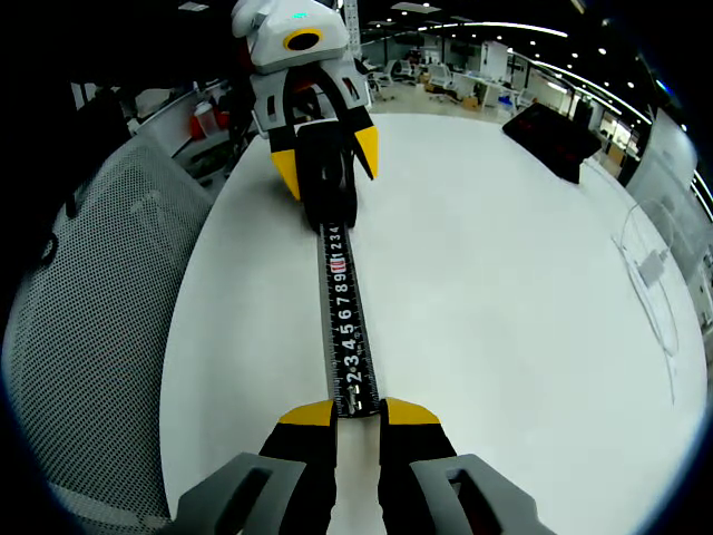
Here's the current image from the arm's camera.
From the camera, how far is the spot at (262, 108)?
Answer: I'd say 0.150 m.
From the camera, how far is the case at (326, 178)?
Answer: I'd say 0.177 m.
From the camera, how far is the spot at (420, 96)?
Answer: I'd say 2.926 m.
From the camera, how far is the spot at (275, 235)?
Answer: I'd say 0.213 m.
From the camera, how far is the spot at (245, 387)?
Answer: I'd say 0.133 m.
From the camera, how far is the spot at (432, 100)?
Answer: I'd say 2.767 m.
